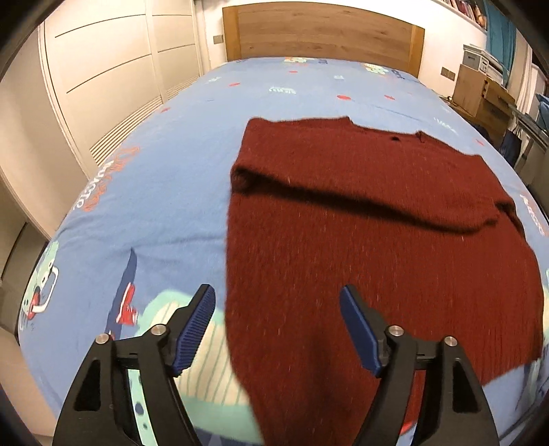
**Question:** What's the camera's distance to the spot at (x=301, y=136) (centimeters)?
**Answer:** 27.8 cm.

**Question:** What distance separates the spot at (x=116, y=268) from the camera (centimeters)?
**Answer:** 20.7 cm.

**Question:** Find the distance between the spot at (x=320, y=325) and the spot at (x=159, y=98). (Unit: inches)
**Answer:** 53.5 in.

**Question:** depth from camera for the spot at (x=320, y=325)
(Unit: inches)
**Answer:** 5.9 in.

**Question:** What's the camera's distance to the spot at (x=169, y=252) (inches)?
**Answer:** 8.0 in.

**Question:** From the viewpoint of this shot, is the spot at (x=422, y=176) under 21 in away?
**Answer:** Yes.

